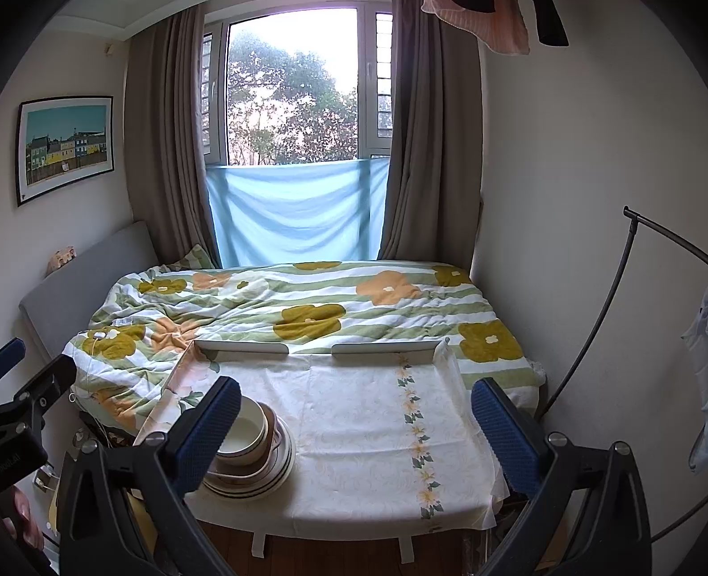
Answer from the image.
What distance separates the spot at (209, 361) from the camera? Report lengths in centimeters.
60
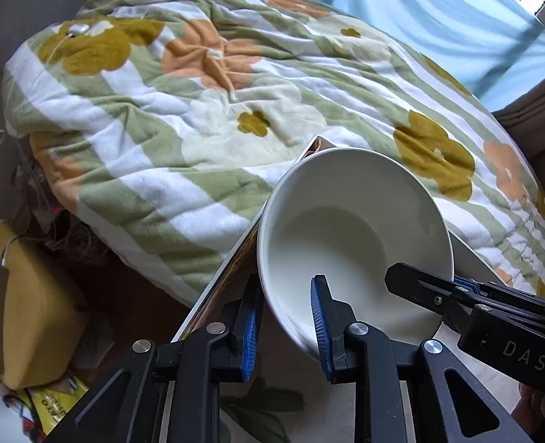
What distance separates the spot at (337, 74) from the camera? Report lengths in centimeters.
51
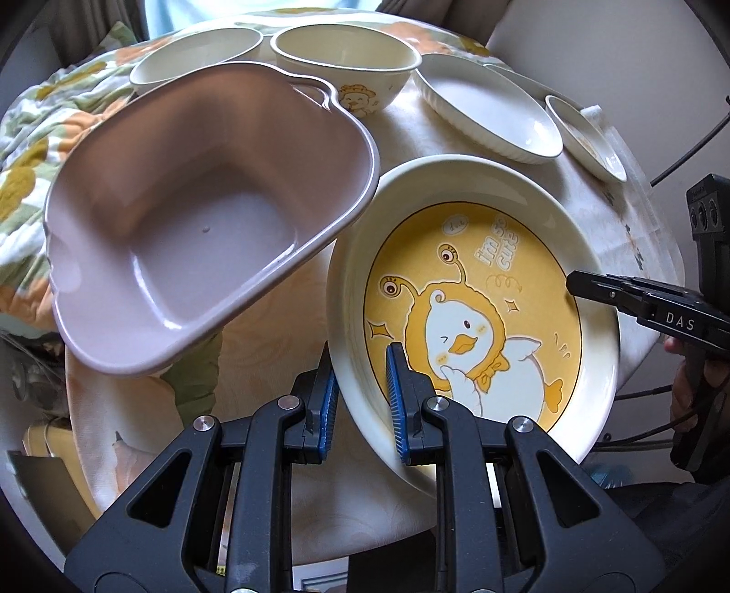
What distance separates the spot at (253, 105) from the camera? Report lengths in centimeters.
14
